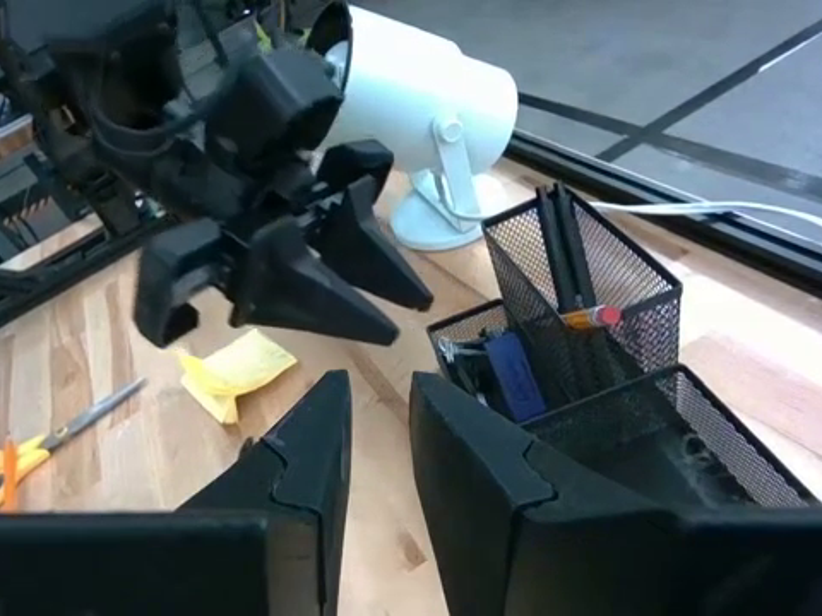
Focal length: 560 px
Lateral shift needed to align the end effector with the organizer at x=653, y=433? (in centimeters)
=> right 15.5
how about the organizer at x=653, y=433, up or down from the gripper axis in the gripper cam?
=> down
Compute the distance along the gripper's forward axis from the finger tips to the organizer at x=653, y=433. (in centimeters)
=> 15.2
